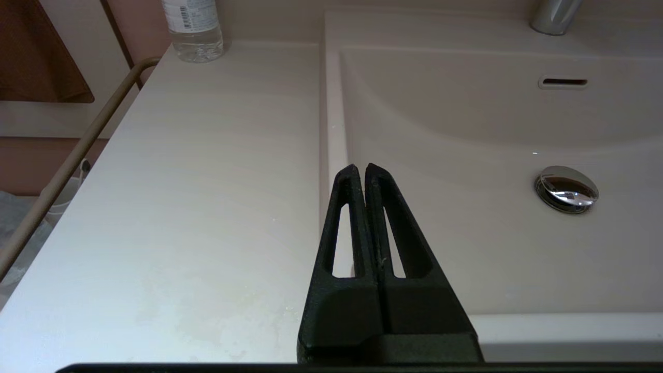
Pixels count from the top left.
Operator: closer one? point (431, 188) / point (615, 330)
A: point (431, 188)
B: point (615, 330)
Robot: B
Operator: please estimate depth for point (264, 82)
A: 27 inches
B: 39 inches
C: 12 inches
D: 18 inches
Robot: D
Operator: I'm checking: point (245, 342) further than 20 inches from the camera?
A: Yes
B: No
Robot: B
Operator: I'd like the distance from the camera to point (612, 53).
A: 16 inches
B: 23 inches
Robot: A
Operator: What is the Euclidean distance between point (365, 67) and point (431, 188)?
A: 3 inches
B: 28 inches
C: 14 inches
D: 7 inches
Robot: D
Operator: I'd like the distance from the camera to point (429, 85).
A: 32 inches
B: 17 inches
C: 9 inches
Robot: B
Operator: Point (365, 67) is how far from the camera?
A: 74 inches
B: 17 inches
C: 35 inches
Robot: B
